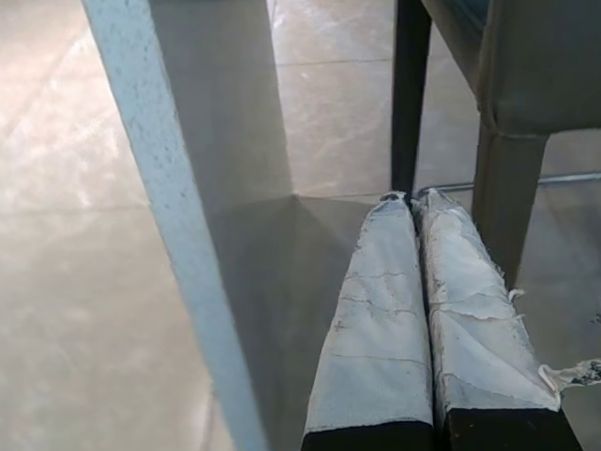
1. Would you say pixel (200, 246) is behind pixel (90, 447), depth-wise, from the camera's view? Format: JSON
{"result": false}
2. Which of pixel (260, 404) and pixel (592, 218) is at the front, depth-wise? Format: JSON
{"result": "pixel (260, 404)"}
3. I'd like to know the distance between pixel (554, 223) and pixel (260, 404). I need it in mm. Format: JSON
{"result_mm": 704}
4. What is the direct line distance between pixel (200, 246) and pixel (592, 218) in mm? Format: JSON
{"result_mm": 883}
5. i need the depth for pixel (82, 176)
I need it in mm. Format: JSON
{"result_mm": 1385}
6. Camera distance of pixel (554, 223) in mm? Format: JSON
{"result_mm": 1116}
7. From this vantage point, how far off is pixel (576, 404) in mm? Format: JSON
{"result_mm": 831}
8. Can you estimate how far pixel (82, 176) is from pixel (576, 404) in mm? Format: JSON
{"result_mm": 1103}
